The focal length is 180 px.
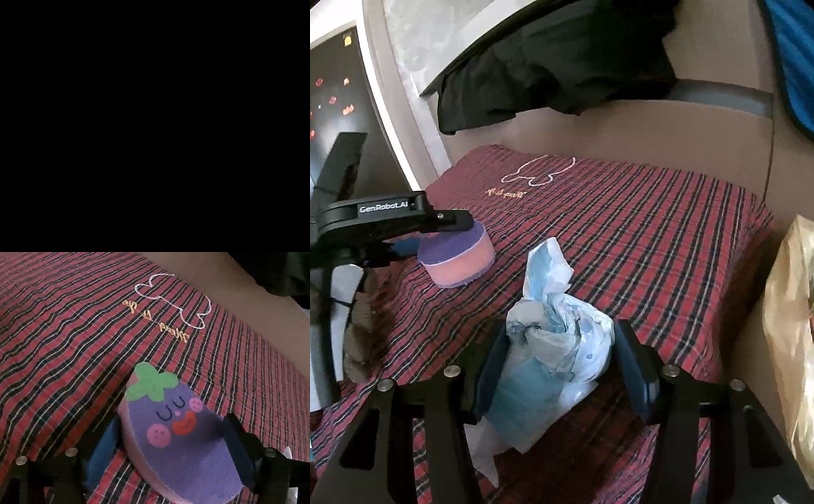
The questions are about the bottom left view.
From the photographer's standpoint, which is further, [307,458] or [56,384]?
[307,458]

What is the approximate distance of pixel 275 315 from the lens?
24.5cm

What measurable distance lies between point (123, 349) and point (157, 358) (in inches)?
1.27

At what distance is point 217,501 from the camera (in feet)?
0.28

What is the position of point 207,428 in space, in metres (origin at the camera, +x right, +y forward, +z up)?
(0.033, 0.109, -0.032)

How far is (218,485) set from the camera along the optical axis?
9.2cm

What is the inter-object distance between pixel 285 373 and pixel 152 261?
302 millimetres

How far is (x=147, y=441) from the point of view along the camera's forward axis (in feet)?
0.31

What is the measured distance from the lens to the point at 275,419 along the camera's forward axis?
0.617 ft

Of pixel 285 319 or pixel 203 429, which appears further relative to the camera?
pixel 285 319

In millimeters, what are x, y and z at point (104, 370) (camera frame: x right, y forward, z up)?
(-40, 143, 5)

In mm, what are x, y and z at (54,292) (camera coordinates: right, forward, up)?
(-114, 166, 92)

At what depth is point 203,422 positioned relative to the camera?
0.362 ft

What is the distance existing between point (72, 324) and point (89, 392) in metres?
0.07

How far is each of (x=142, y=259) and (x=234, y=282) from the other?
161mm

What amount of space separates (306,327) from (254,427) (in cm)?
21.1

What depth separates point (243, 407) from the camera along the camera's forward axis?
0.587 feet

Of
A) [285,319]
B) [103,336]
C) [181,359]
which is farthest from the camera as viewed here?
[285,319]

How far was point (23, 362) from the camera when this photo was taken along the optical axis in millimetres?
118

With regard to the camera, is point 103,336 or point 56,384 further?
point 103,336

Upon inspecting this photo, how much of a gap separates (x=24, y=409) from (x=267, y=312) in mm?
338

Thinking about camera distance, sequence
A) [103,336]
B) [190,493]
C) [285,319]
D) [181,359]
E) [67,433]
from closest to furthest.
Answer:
[190,493] < [67,433] < [103,336] < [181,359] < [285,319]

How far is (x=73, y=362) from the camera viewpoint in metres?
0.14
